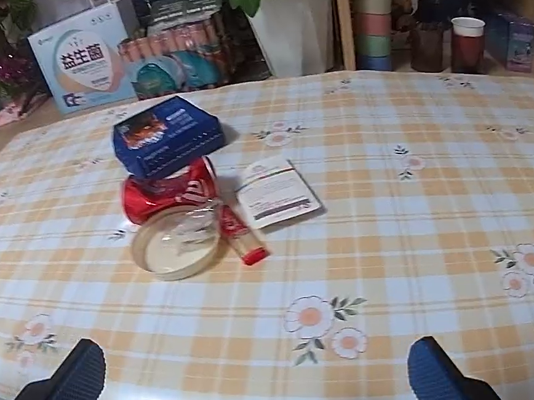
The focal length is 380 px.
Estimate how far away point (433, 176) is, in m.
0.383
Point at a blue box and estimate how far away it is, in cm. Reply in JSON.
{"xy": [194, 133], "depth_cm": 46.6}
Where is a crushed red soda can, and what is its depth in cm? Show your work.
Pixel: (146, 197)
Edge pixels: (122, 204), (215, 174)
Span in pixels = sqrt((215 - 122)**2 + (204 - 174)**2) = 98 px
Real span ~ 9.8 cm
Depth = focal length * real span / span in pixels = 380 * 9.8 / 98 = 38.0 cm
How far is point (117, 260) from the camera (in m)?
0.379
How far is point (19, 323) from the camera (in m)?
0.341
